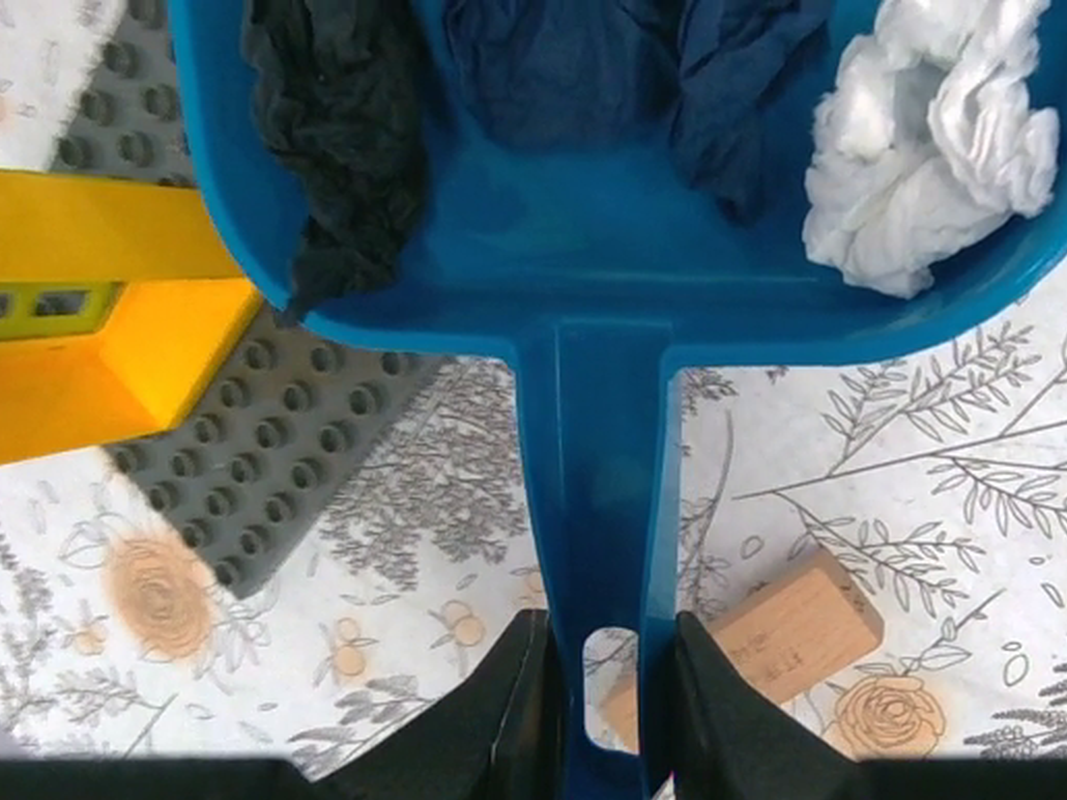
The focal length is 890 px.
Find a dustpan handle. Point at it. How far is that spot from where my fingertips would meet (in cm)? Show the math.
Where the fingertips would meet: pixel (614, 619), depth ≈ 14.9 cm
Dustpan handle: pixel (589, 372), depth ≈ 11.8 cm
Ahead = object depth - fingertip depth = 11.8 - 14.9 = -3.1 cm
Right of the fingertips ≈ -0.3 cm
Down from the fingertips ≈ -3.6 cm
Straight-line distance = sqrt(ahead^2 + right^2 + down^2) = sqrt((-3.1)^2 + (-0.3)^2 + (-3.6)^2) = 4.8 cm
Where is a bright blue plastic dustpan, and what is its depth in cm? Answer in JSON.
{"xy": [583, 274], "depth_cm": 12.8}
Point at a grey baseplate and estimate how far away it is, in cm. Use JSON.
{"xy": [237, 475], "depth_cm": 26.6}
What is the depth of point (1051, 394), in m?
0.197
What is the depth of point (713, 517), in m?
0.232
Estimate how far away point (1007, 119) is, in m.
0.096
